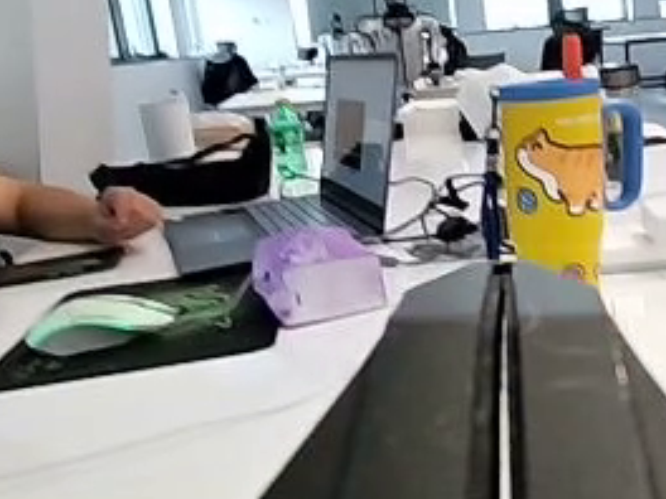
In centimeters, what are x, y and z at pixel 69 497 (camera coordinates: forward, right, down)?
(50.4, -15.2, 14.8)

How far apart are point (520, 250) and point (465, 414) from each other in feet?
1.890

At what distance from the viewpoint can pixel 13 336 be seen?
2.708ft

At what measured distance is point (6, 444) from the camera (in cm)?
59.2

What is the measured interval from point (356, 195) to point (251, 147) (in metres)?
0.323

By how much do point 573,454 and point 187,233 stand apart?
112.0 centimetres

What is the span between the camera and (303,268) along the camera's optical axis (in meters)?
0.732

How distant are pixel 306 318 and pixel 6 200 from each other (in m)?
0.643

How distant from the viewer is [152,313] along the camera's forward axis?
77.0 centimetres

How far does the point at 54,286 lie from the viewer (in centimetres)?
99.3

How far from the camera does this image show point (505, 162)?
613 mm

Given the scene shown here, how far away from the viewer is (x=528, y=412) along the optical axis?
0.213 ft

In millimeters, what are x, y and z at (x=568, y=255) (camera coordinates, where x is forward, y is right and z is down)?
(601, 192, 6)

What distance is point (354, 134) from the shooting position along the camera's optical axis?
111.1 centimetres

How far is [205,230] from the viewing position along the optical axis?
1160 mm

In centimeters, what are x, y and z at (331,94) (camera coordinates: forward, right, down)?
(123.1, 0.0, -24.7)
